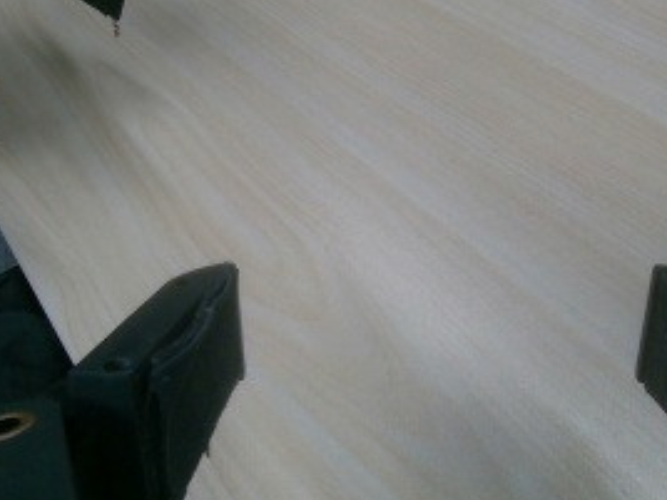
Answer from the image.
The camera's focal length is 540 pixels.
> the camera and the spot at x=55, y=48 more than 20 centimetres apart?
Yes.
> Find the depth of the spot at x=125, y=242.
0.189 metres.
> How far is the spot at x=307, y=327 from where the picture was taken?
0.156 metres.
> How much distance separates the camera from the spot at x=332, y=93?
0.212 metres.
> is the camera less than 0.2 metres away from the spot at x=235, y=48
No.
